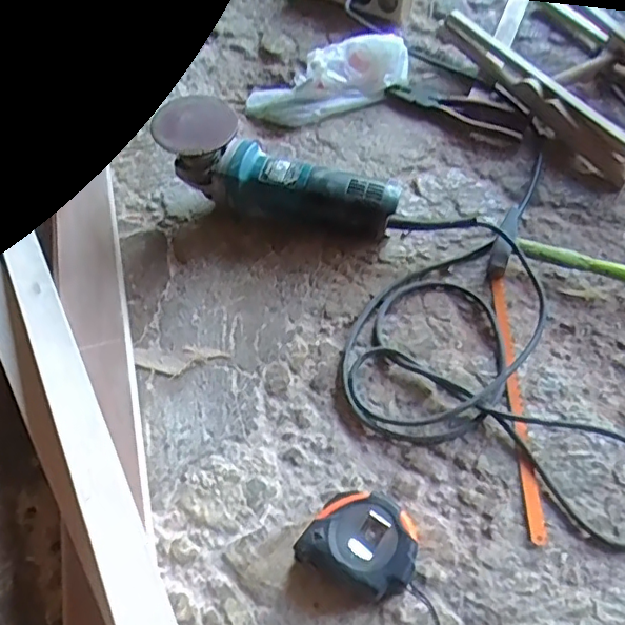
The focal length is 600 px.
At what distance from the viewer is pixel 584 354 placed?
604 mm

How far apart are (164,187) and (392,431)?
0.41 meters

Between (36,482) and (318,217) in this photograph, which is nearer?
(36,482)

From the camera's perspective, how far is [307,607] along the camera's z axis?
471mm

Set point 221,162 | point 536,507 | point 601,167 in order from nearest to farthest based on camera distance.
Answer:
point 536,507 < point 221,162 < point 601,167

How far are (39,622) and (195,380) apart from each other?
0.764 ft

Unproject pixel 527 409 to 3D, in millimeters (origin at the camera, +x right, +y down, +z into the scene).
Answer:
(199, 90, 557)

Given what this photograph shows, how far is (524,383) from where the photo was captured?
57.7cm

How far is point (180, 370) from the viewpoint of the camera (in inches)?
23.32

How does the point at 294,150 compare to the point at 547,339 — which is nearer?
the point at 547,339

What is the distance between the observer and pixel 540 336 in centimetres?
61.4

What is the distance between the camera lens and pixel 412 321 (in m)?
0.62

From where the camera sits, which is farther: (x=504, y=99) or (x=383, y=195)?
(x=504, y=99)

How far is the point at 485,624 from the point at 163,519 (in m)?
0.27

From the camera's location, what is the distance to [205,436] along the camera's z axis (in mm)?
555

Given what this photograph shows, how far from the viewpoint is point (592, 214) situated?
70.1 centimetres

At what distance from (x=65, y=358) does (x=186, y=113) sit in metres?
0.29

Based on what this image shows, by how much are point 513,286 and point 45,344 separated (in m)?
0.48

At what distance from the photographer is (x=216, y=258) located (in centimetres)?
66.7

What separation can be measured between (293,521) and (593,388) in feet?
1.03

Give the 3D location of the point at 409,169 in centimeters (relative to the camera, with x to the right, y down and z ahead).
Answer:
(12.1, -17.7, 74.8)

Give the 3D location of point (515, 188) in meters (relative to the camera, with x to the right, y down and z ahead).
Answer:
(0.245, -0.149, 0.727)

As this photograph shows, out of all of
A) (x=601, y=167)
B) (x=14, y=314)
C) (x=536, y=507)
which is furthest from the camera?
(x=601, y=167)
